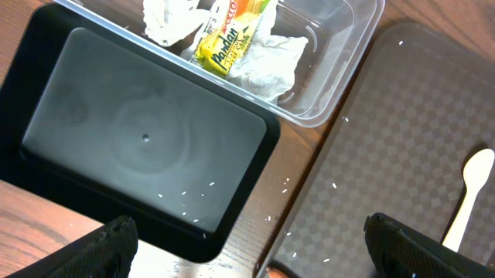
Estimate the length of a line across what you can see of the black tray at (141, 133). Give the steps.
Actual size ~ 27.7 cm
Edge pixels: (5, 79), (246, 200)
Size in pixels = sqrt((246 - 5)**2 + (200 - 79)**2) = 270 px
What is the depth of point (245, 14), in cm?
26.0
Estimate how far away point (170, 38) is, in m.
0.259
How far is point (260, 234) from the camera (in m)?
0.322
